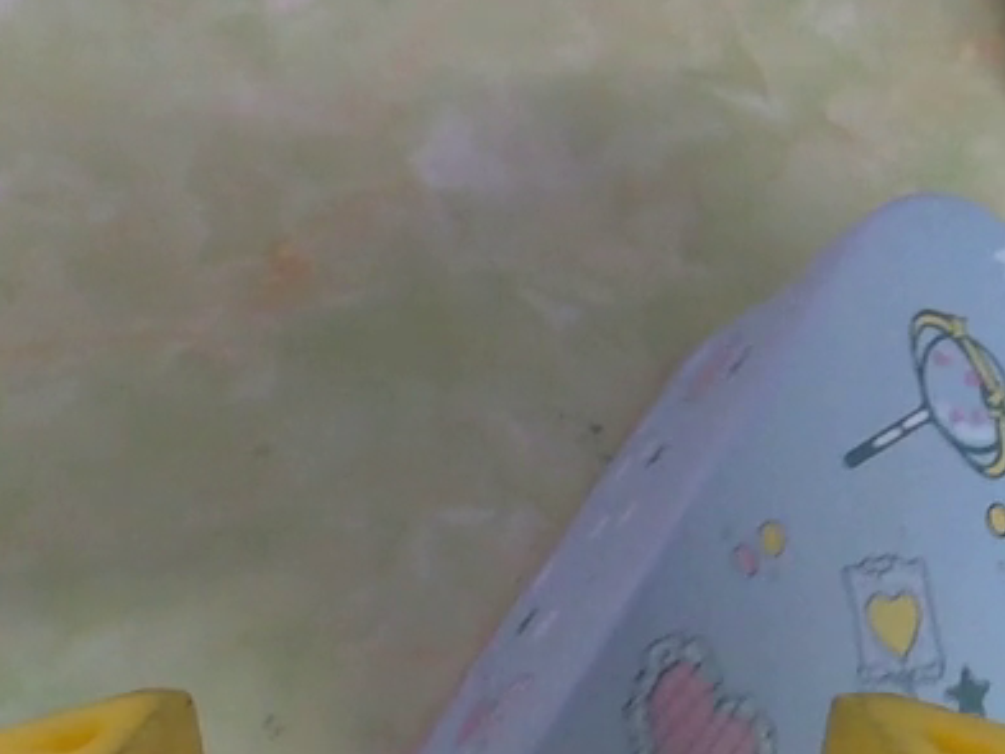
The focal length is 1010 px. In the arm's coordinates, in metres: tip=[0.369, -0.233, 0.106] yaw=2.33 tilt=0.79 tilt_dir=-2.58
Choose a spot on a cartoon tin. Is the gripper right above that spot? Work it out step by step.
Cartoon tin: pixel (909, 619)
Spot straight below the gripper: (411, 654)
Gap right in the image ~ 0.051 m
Gap up in the image ~ 0.006 m
Image right, in the arm's axes = (cos(yaw), sin(yaw)) = (cos(2.33), sin(2.33)) = (-0.688, 0.725)
Image up, in the arm's axes = (-sin(yaw), cos(yaw)) = (-0.725, -0.688)
Move = gap right * image right + gap up * image up = 0.051 * (-0.688, 0.725) + 0.006 * (-0.725, -0.688) = (-0.039, 0.033) m
Target = tip + move = (0.369, -0.233) + (-0.039, 0.033) = (0.330, -0.200) m
Length of the move = sqrt((-0.039)**2 + 0.033**2) = 0.051 m
Lined up (within 0.02 m)? 0.051 >= 0.02, so no
